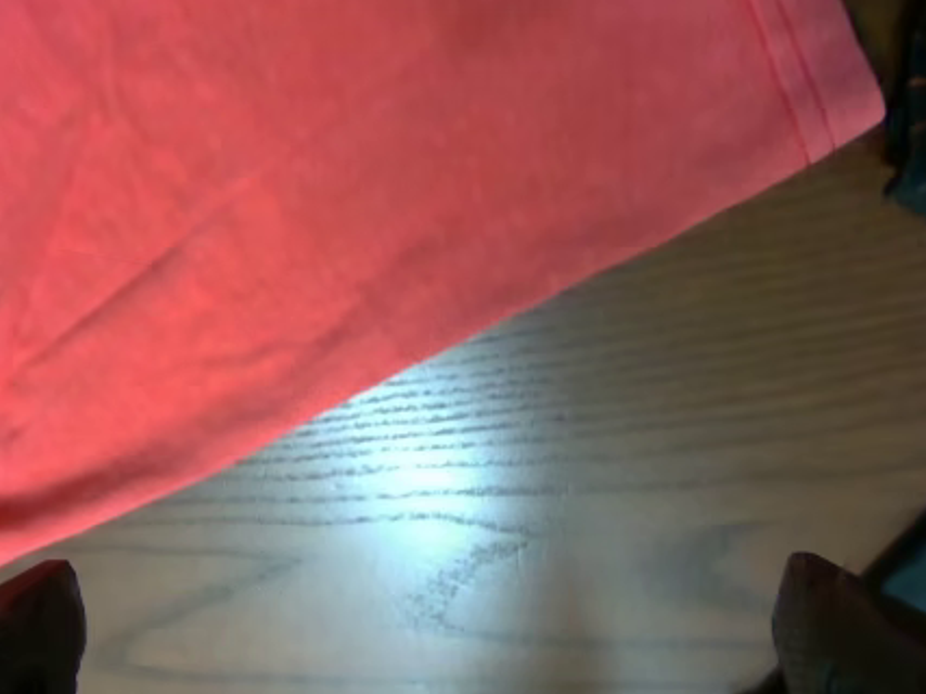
**Question:** tcp to the red cloth at (x=142, y=198) along the approach axis, how far
**Answer:** 5.6 inches in the pointing direction.

**Question:** If I wanted my jaws lined up with the red cloth at (x=142, y=198), how far would I slide sideways?
**Answer:** Estimate: 3.4 inches left.

**Question:** From the end effector's own viewpoint, up or down to point at the red cloth at (x=142, y=198)?
**Answer:** It has to go up to point at the red cloth at (x=142, y=198).

